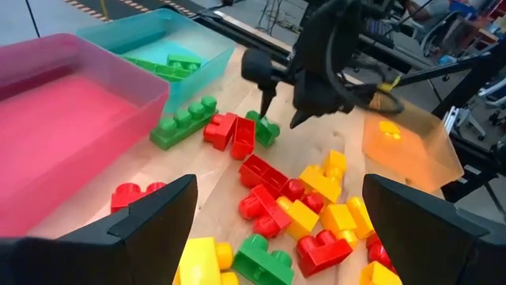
Question: how far do I still have to push forward to be even with the yellow block at column 304, row 218
Report lengths in centimetres.
Answer: 18.5 cm.

Question: how far do I still have to push forward to be even with the small green block at column 175, row 129
Report lengths in centimetres.
Answer: 26.1 cm.

Question: how far do I still have to push forward to be even with the red block at column 322, row 252
Report lengths in centimetres.
Answer: 14.8 cm.

